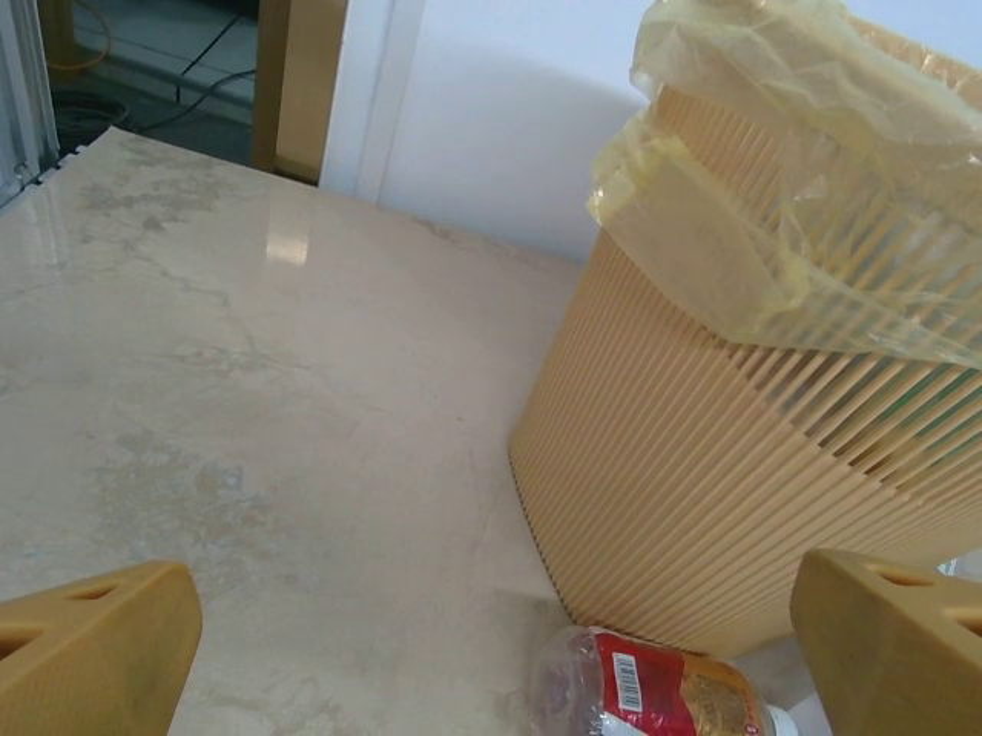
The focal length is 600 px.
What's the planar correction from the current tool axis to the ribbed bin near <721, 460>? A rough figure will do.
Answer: Right: 9 centimetres and down: 7 centimetres.
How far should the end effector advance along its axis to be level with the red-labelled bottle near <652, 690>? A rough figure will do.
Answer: Roughly 11 centimetres.
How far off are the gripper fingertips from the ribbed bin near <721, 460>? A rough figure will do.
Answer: 17 centimetres.
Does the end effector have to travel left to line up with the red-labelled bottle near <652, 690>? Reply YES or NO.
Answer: NO
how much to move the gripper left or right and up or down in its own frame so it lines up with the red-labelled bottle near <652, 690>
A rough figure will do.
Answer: Right: 8 centimetres and down: 18 centimetres.
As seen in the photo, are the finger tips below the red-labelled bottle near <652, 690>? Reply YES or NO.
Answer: NO.
